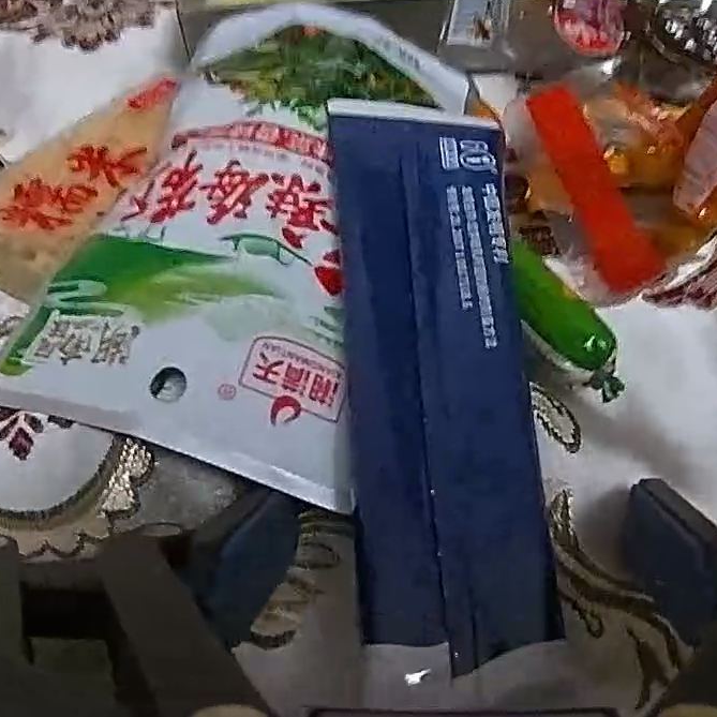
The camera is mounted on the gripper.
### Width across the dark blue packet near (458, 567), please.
Approx. 1.4 in.

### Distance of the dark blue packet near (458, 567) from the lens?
Approx. 5.3 in.

